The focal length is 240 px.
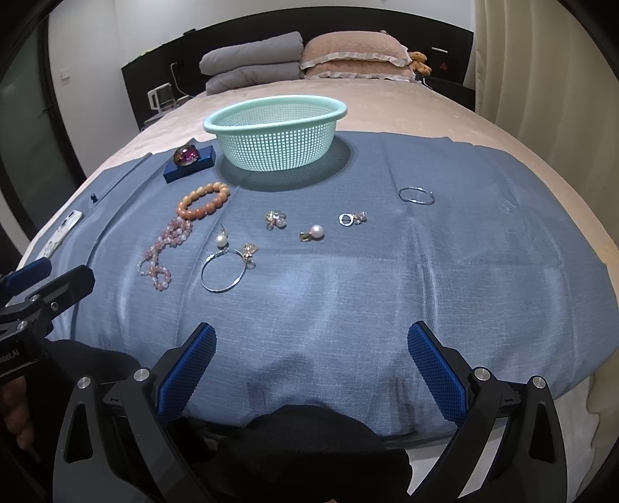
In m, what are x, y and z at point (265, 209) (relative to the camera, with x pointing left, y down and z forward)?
(0.049, -0.055, 0.258)

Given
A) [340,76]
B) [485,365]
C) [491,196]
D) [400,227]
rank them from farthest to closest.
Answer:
[340,76], [491,196], [400,227], [485,365]

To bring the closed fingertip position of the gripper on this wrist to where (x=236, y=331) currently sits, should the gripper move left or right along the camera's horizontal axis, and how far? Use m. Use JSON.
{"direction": "left", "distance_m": 0.058}

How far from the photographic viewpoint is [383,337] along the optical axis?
6.47 inches

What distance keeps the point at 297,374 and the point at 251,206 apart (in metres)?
0.19

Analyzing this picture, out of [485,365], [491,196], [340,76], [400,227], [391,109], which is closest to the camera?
[485,365]

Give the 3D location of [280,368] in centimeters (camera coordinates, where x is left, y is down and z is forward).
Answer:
(2.1, 8.0, 15.8)

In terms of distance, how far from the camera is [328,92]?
0.71 metres

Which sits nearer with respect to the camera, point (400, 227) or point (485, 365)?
point (485, 365)

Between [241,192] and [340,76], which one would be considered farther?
[340,76]

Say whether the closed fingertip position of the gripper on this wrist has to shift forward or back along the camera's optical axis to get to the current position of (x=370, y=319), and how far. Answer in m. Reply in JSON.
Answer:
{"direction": "forward", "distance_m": 0.043}

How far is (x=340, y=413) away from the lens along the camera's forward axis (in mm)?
142

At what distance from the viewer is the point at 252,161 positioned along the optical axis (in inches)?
11.20

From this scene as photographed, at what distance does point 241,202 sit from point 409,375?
9.72 inches

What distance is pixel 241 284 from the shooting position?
19.5cm

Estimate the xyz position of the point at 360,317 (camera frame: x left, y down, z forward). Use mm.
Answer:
(-38, 45, 174)

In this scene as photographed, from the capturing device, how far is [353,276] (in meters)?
0.19

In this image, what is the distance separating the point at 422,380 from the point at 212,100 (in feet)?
4.37

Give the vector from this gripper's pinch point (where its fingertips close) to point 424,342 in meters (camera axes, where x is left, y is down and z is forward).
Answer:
(-0.048, 0.000, -0.040)

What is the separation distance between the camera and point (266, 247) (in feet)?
0.72

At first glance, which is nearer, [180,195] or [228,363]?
[228,363]

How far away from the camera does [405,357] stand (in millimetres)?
155

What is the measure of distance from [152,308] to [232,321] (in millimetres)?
90

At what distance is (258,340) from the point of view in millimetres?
169

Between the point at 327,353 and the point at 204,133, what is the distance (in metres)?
0.56

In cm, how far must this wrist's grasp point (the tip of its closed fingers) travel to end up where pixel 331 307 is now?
5.3

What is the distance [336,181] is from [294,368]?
22.2 cm
